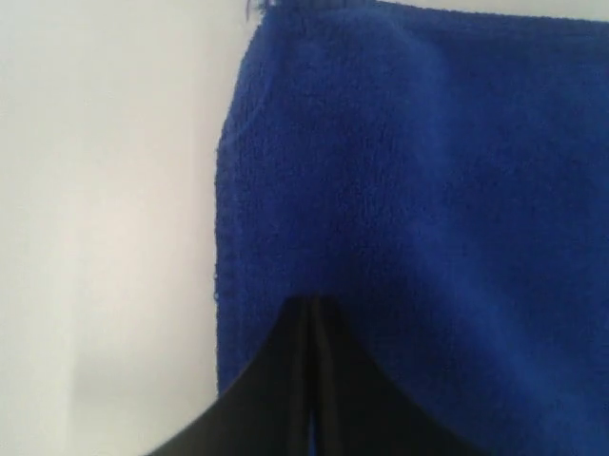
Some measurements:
1. Need to know if pixel (458, 92) is further from the camera than pixel (422, 411). (Y/N)
Y
2. Depth reading at pixel (129, 156)? Reply in plain English.
0.15 metres, roughly.
3. I want to know how far pixel (357, 277) is from pixel (129, 156). Reply in plain English.
About 0.08 metres, straight-line.
4. Check whether the distance from the camera to pixel (106, 156) is below 0.073 metres. (Y/N)
N
5. how far apart pixel (422, 411) and pixel (106, 156)
Reply in plain English.
I get 0.12 metres.
6. Where along the depth axis is pixel (357, 277), counting from the camera? Reply in plain English.
0.14 metres.
7. Could you work out the distance between pixel (29, 159) and pixel (267, 130)? Reply in plain English.
About 0.08 metres, straight-line.
8. is pixel (267, 130) closer than 0.3 metres to the camera
(Y/N)
Y
